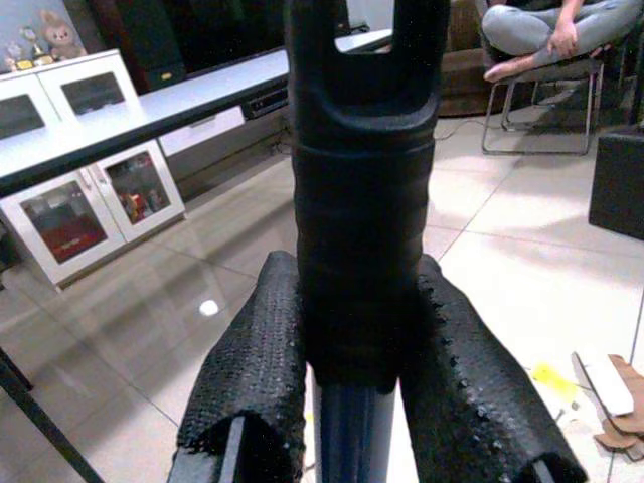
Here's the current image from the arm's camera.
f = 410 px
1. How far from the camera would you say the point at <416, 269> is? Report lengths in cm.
7.4
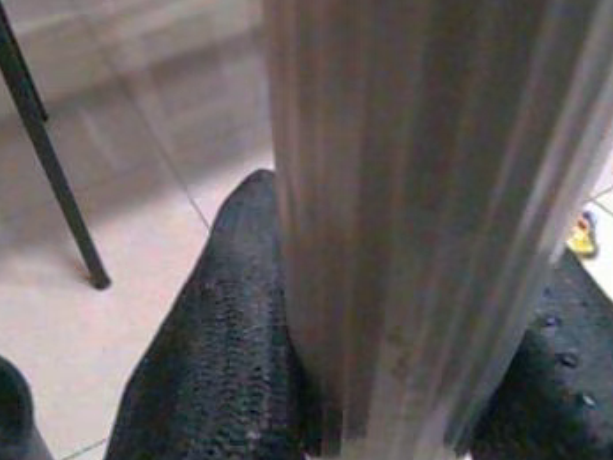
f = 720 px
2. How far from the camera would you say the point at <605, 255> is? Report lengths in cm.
102.6
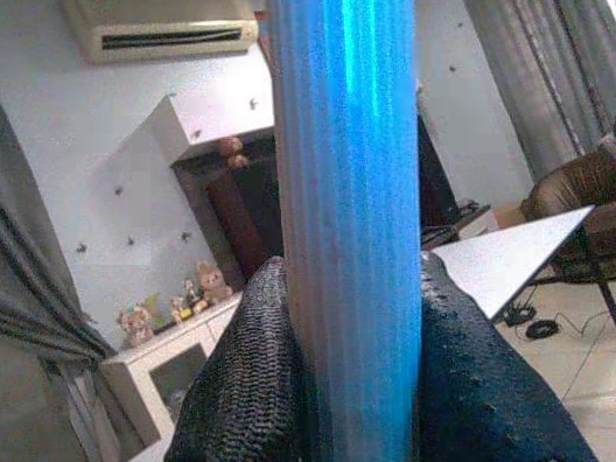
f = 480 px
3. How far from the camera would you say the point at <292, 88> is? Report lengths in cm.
6.6
